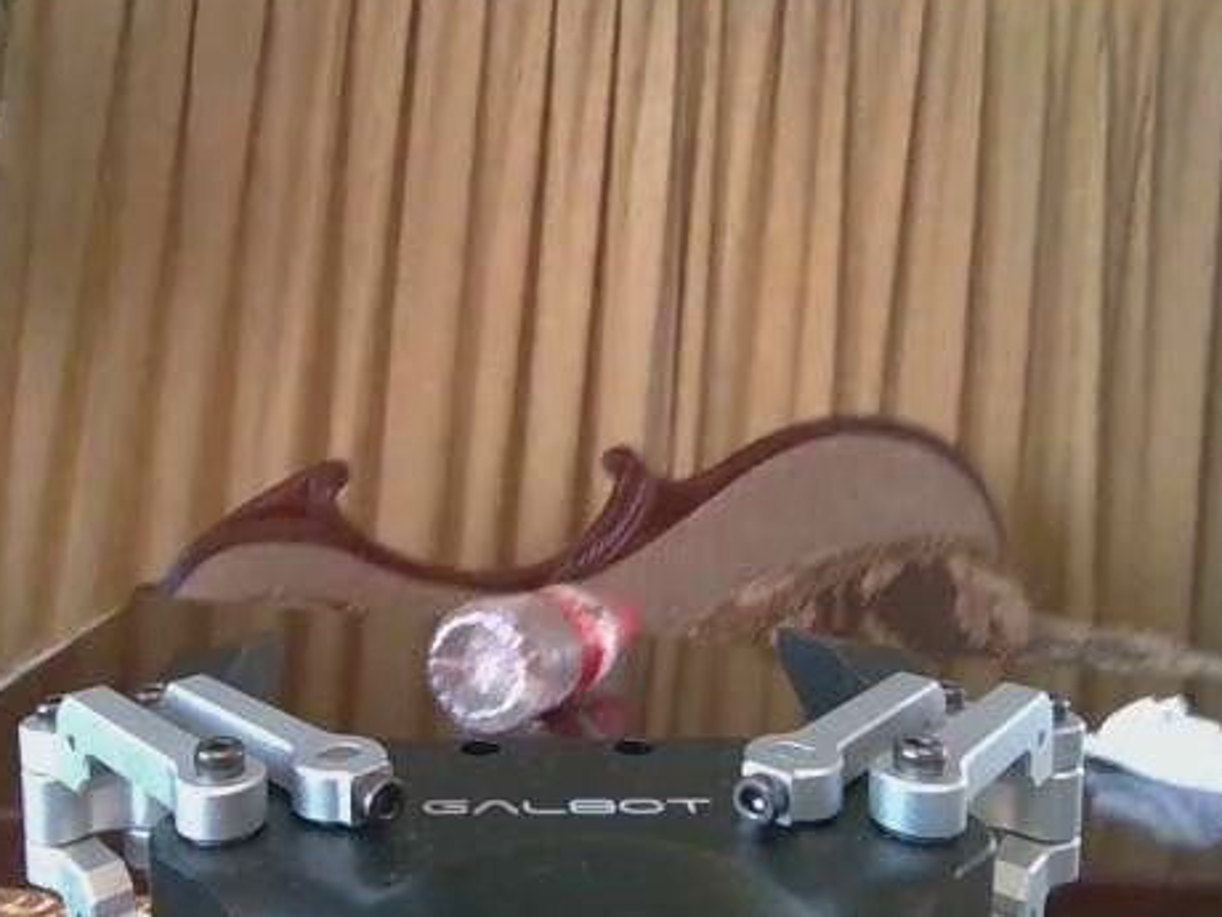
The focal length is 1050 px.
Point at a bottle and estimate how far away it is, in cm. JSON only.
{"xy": [527, 652], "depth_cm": 50.0}
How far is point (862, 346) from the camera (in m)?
2.69
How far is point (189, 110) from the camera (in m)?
2.48
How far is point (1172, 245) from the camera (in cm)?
279.4
